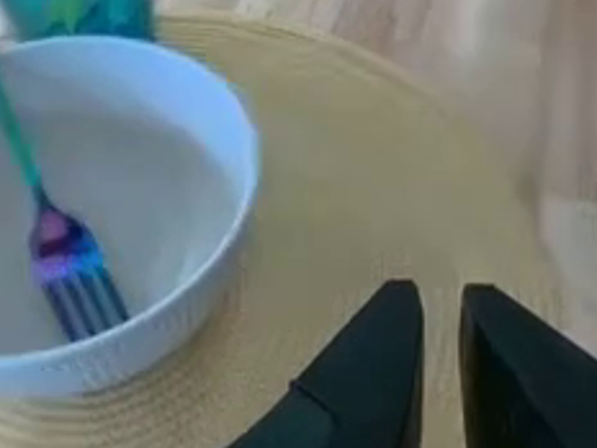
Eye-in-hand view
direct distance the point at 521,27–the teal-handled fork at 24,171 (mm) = 267
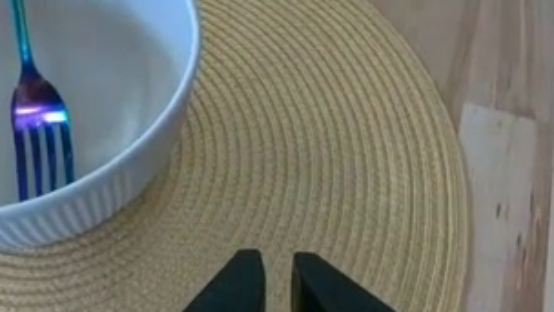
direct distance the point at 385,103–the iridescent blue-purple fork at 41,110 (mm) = 162
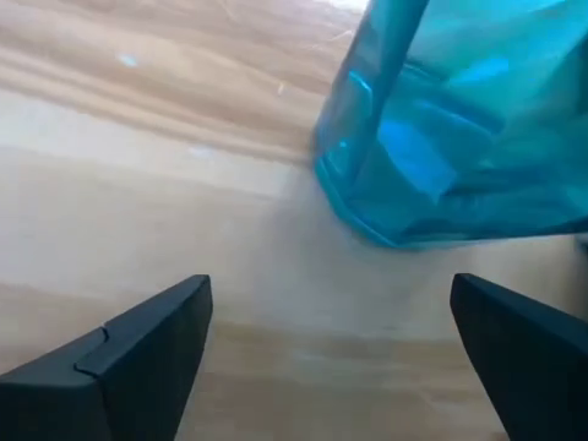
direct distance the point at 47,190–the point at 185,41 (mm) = 61
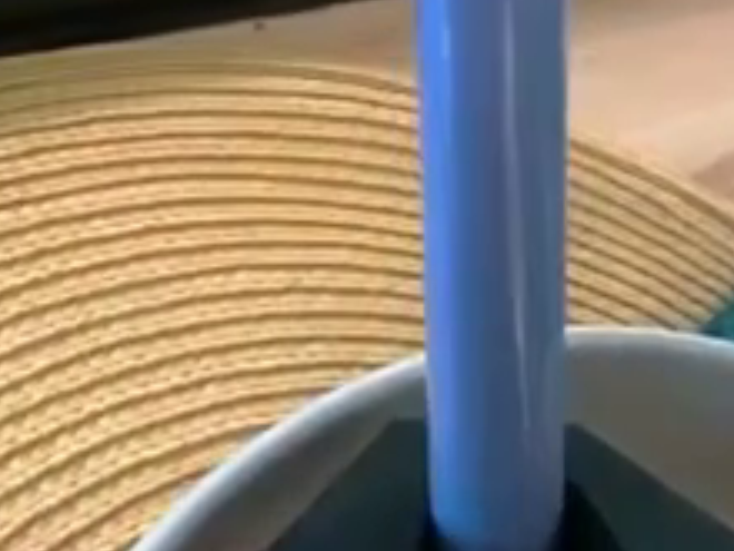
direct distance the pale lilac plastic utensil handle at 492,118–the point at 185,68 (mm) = 155
